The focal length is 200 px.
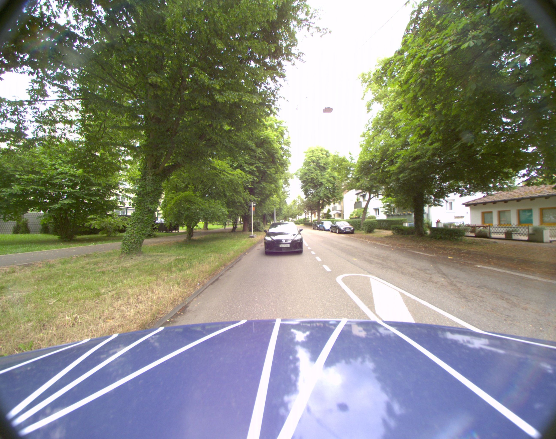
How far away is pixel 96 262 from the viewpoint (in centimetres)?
708

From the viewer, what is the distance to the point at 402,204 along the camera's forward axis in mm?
16489

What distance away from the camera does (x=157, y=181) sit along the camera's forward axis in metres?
6.13

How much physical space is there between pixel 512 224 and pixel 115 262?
23753mm

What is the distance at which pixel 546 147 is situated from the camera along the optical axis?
7769 mm

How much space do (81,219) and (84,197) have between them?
324 centimetres

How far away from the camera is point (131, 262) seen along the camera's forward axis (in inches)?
250

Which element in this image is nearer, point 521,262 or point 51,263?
point 51,263

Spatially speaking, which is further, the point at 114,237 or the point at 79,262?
the point at 114,237

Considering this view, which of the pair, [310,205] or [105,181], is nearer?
[105,181]

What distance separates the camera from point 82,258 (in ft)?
24.3

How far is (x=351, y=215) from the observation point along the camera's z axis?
3846 cm

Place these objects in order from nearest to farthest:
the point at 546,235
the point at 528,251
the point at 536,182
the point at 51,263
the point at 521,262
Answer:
the point at 51,263 → the point at 521,262 → the point at 528,251 → the point at 536,182 → the point at 546,235

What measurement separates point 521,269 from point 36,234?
101 ft

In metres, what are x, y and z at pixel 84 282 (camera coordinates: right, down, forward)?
(-4.54, 1.41, 4.56)

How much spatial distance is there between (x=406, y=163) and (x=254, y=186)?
11.0m

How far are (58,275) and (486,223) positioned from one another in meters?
25.4

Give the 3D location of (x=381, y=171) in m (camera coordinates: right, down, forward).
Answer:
(7.01, -3.47, 13.38)

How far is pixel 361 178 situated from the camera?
13.2 m

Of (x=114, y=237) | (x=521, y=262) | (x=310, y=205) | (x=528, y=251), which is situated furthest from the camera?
(x=310, y=205)

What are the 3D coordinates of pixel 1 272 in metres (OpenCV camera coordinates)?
(-7.77, 1.43, 5.47)

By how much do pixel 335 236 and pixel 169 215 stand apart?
1474 centimetres

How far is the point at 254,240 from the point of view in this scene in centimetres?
1514
